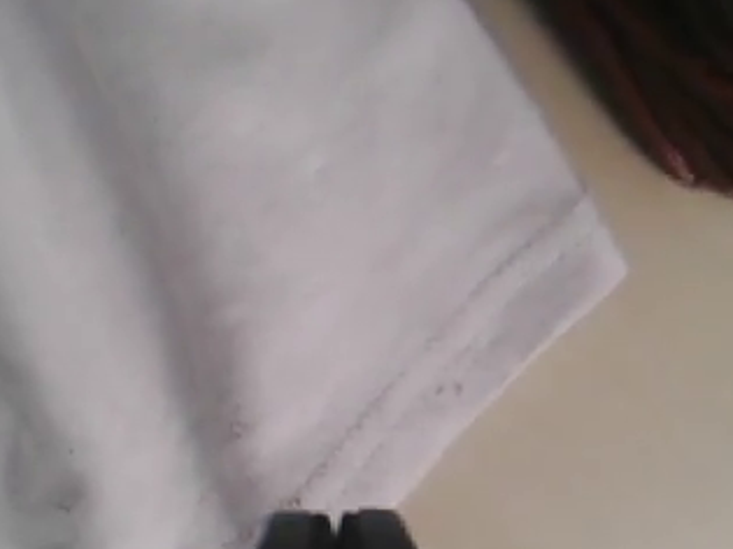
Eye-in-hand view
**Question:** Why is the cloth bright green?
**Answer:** It isn't green; it's whitish.

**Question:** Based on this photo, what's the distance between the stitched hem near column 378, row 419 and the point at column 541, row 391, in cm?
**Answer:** 3.8

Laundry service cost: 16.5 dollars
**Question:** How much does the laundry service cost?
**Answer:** The laundry service costs 16.5 dollars.

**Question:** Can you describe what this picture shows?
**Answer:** A pale, whitish cloth with a stitched edge lies on a beige surface, with a dark reddish-brown object in the top right corner and black gripper tips at the bottom.

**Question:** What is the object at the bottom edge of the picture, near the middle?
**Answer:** Black gripper fingertips

